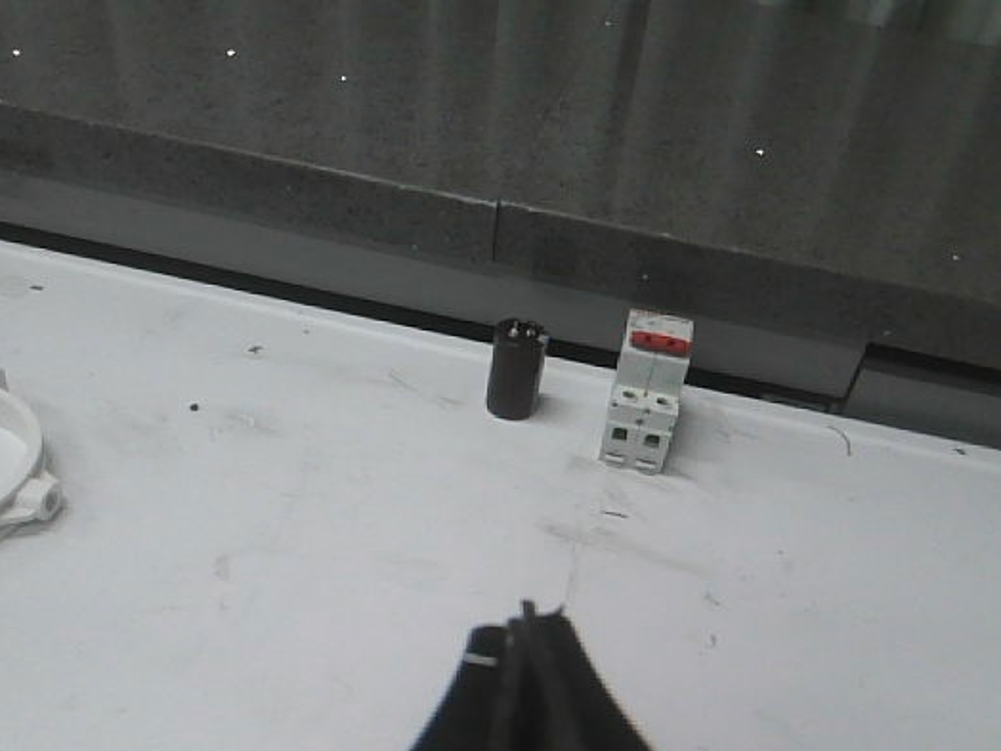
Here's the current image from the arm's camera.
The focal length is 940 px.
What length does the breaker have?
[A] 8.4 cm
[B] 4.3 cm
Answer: [A] 8.4 cm
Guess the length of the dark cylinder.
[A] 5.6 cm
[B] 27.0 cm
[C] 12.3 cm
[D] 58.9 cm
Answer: [A] 5.6 cm
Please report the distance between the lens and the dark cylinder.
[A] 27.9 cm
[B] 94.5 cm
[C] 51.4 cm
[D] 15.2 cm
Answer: [C] 51.4 cm
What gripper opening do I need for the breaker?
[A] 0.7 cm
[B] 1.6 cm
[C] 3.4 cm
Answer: [C] 3.4 cm
